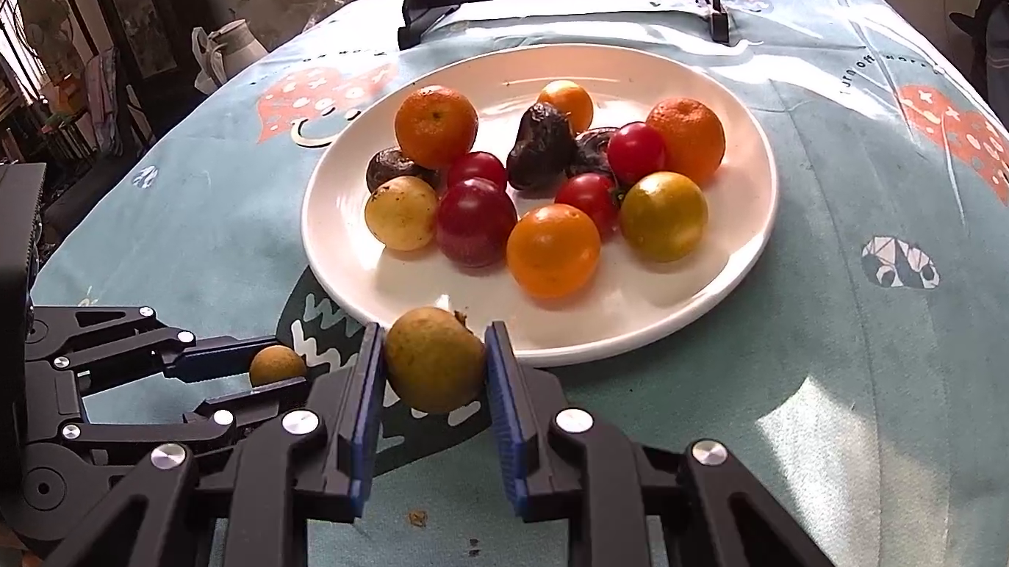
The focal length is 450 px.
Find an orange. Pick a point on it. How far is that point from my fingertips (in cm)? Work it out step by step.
Where the fingertips would meet: pixel (443, 346), depth ≈ 12.9 cm
Orange: pixel (553, 248), depth ≈ 17.0 cm
Ahead = object depth − fingertip depth = 17.0 − 12.9 = 4.1 cm
Right of the fingertips ≈ 4.2 cm
Down from the fingertips ≈ -2.6 cm
Total distance = √(ahead² + right² + down²) = √(4.1² + 4.2² + (-2.6)²) = 6.4 cm
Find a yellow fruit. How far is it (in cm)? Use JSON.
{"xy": [663, 211], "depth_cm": 16.6}
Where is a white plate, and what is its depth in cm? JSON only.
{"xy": [630, 305], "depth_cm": 17.2}
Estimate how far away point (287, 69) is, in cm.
51.1
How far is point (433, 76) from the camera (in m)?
0.323
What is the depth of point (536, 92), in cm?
31.5
